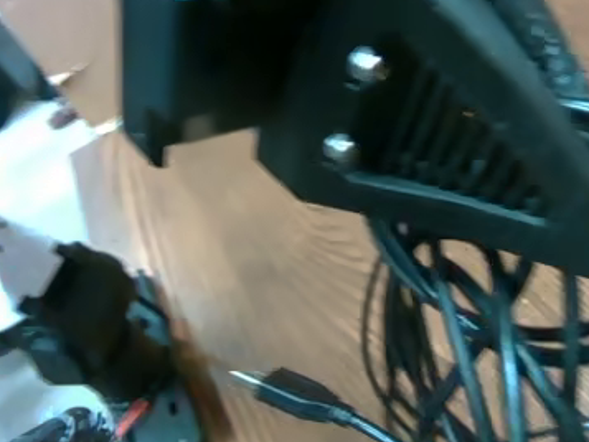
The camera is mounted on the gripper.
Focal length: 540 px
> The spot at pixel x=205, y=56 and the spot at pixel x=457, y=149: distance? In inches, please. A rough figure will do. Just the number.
2
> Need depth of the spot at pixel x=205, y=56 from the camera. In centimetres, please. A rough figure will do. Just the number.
11
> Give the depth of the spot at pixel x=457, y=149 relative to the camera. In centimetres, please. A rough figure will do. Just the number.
11
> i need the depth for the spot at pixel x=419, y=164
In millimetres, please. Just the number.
116
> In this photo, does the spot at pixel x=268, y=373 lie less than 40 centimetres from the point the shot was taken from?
no
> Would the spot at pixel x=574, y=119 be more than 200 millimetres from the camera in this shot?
no
